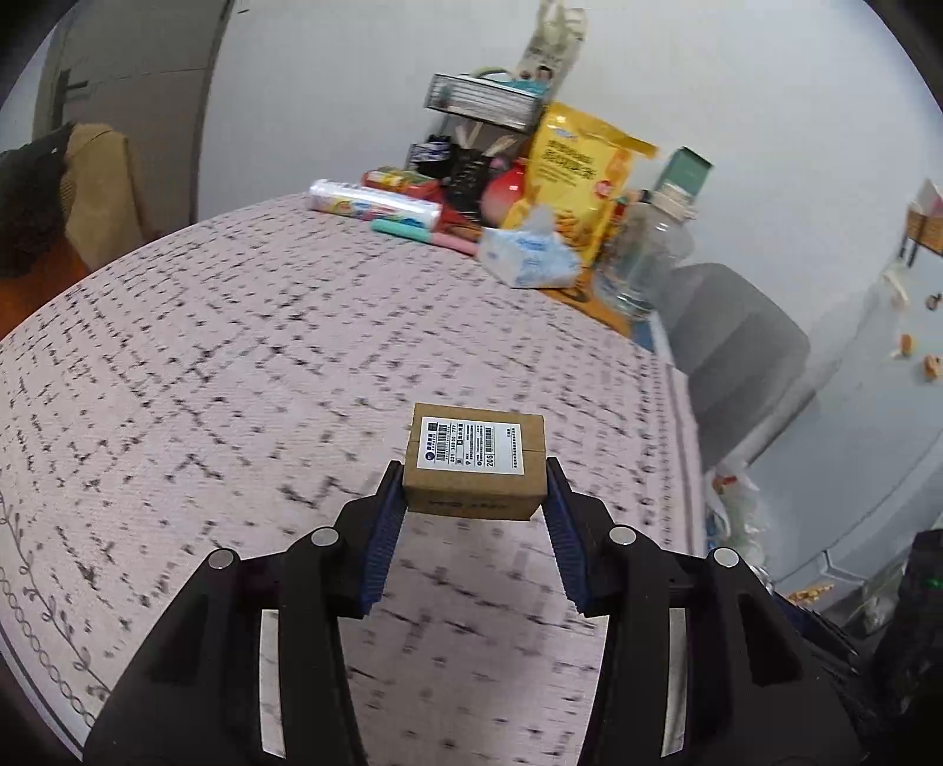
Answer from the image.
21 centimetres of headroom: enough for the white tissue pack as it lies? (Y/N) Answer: Y
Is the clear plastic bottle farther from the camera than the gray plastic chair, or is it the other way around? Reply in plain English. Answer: The more distant is the gray plastic chair.
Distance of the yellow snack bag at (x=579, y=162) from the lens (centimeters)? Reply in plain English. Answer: Estimated at 54.3 centimetres.
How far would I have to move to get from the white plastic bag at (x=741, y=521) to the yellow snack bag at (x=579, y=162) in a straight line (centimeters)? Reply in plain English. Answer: approx 98.4 centimetres
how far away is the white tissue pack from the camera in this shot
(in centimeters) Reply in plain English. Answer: The white tissue pack sits about 44.8 centimetres away.
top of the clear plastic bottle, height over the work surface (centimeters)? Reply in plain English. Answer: It reaches 19.3 centimetres.
